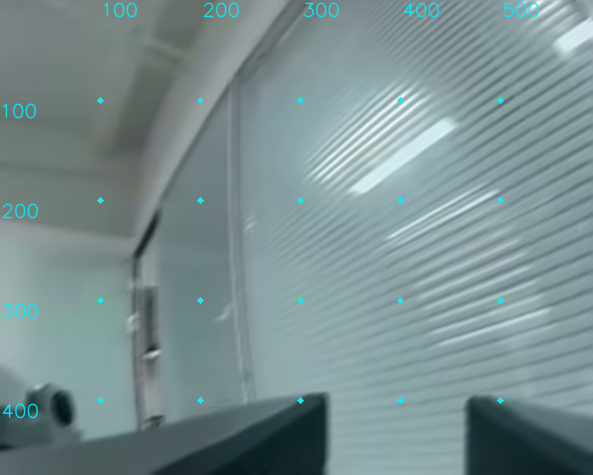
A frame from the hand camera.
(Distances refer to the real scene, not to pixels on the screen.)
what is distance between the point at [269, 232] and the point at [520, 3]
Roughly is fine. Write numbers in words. eighty-one centimetres
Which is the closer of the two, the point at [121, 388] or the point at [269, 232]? the point at [269, 232]
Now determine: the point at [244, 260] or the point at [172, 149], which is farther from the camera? the point at [172, 149]
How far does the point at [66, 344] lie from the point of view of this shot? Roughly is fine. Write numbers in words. two hundred forty-eight centimetres
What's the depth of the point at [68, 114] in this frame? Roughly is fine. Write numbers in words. two hundred sixty-eight centimetres
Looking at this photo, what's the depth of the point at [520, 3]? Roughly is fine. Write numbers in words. forty-five centimetres
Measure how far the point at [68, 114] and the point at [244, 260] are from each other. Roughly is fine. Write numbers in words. two hundred fifty-six centimetres
